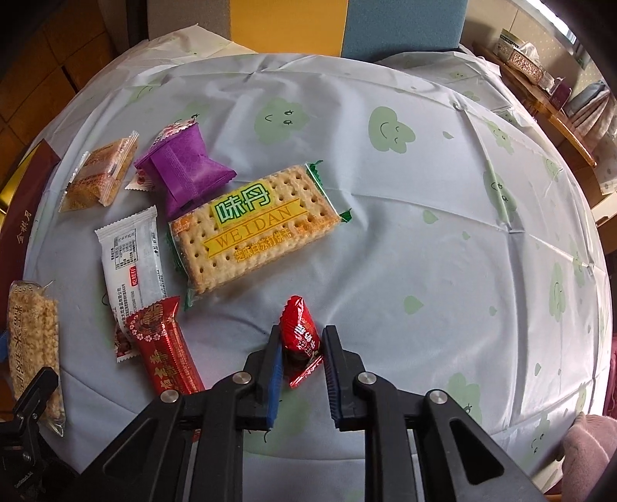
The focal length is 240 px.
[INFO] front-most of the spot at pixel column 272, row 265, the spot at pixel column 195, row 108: The spot at pixel column 272, row 265.
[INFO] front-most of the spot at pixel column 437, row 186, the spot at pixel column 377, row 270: The spot at pixel column 377, row 270.
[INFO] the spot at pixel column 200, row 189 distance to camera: 5.4 in.
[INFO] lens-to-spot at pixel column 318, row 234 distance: 5.1 in.
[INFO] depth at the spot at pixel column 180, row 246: 4.7 in.
